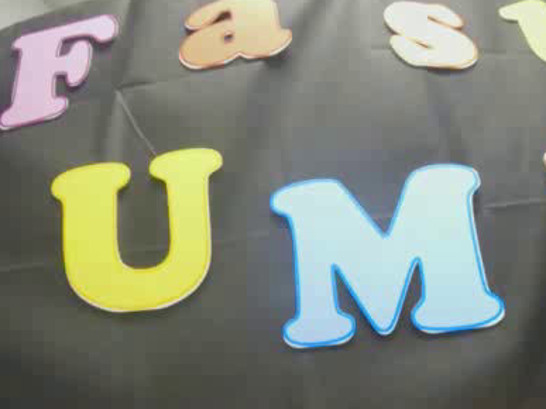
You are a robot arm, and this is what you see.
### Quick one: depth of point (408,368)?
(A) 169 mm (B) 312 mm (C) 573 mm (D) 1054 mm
C

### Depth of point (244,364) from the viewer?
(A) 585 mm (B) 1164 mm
A

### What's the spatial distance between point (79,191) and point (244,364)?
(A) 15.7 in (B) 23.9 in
A

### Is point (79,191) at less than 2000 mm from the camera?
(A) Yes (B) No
A

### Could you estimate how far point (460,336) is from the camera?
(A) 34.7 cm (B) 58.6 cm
B

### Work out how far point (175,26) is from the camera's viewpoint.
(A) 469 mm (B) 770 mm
B

